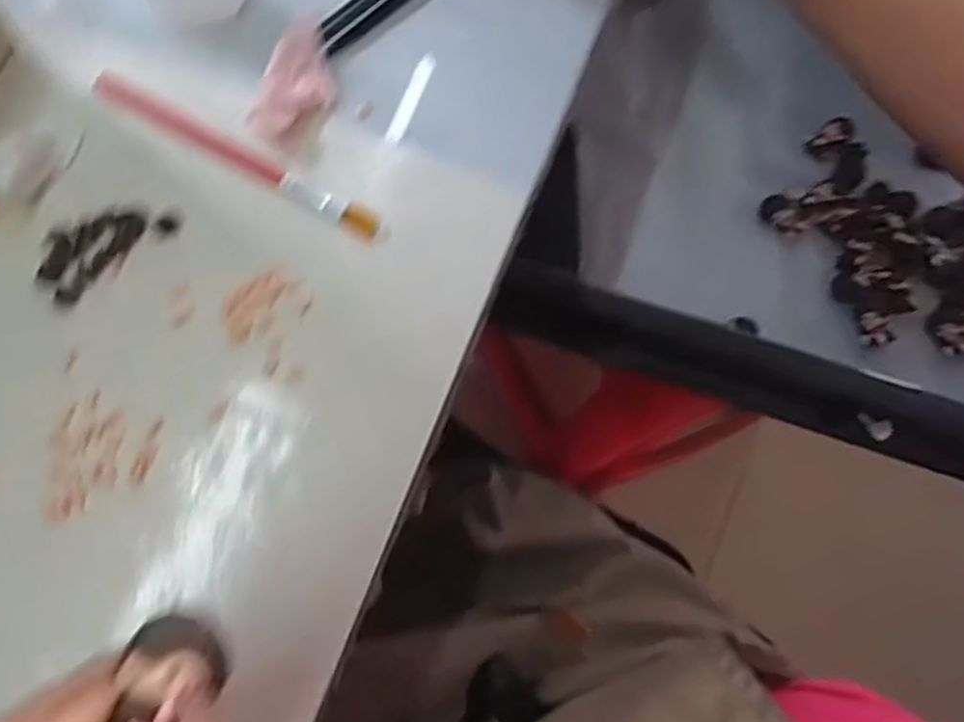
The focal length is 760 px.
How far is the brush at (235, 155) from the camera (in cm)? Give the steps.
Opposite edges: (94, 81), (378, 231)
True span parallel to the image plane ≈ 14.0 cm
Span in pixels = √((378 - 94)² + (231 - 81)²) = 321 px
Distance from the camera = focal length · true span / span in pixels = 760 · 14.0 / 321 = 33.1 cm
